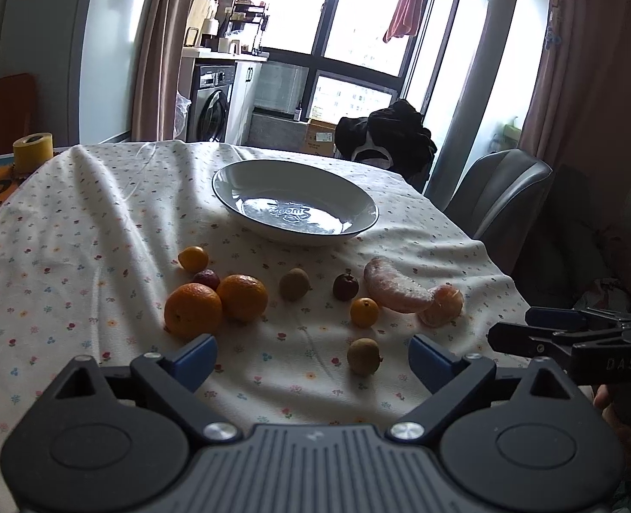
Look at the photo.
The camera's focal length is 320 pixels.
Give me the range from the camera to the white plate @ <295, 202>.
1: 76 cm 2: 44 cm 3: 133 cm

2

Of the flowery cloth @ <81, 242> and the surface at <62, 389>, which is a longer way from the camera?
1: the flowery cloth @ <81, 242> 2: the surface at <62, 389>

1

Tell me how far into the scene the peeled orange @ <444, 306> sits, measured from the camera.
1: 31 cm 2: 20 cm

1

Is the surface at <439, 165> out past 70 cm from the camera?
1: No 2: Yes

2

